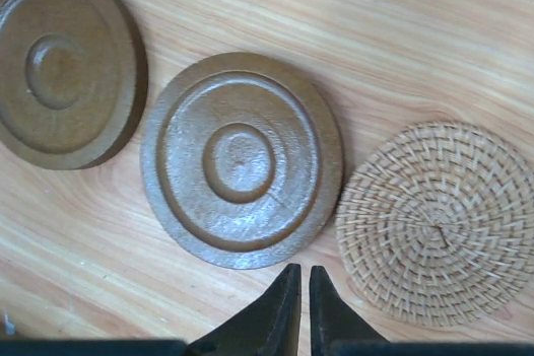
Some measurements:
[request] Which side would I find the brown coaster located at (x=242, y=158) on relative to my fingers, left or right?
[reply] Left
[request] What about the woven coaster located at (x=441, y=221), within 3.2 cm of the jaw tips? Reply YES or NO.
[reply] NO
[request] How far should the end effector advance along its axis to be level with the brown coaster located at (x=242, y=158)?
[reply] Approximately 7.5 cm
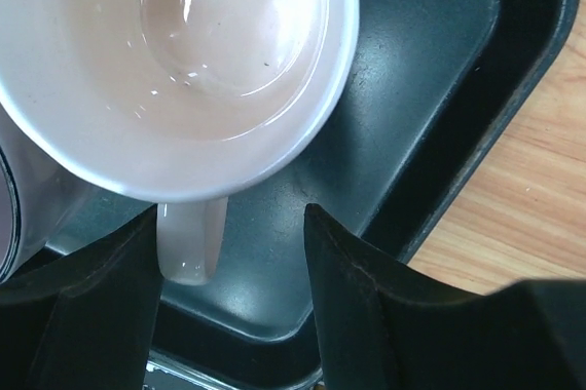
[request] Which side would I find the pink cup located at (x=154, y=41) on relative to my fingers, left or right?
[reply] Left
[request] How far should the end effector advance along its axis to be level with the pink cup located at (x=154, y=41)?
[reply] Approximately 4.1 cm
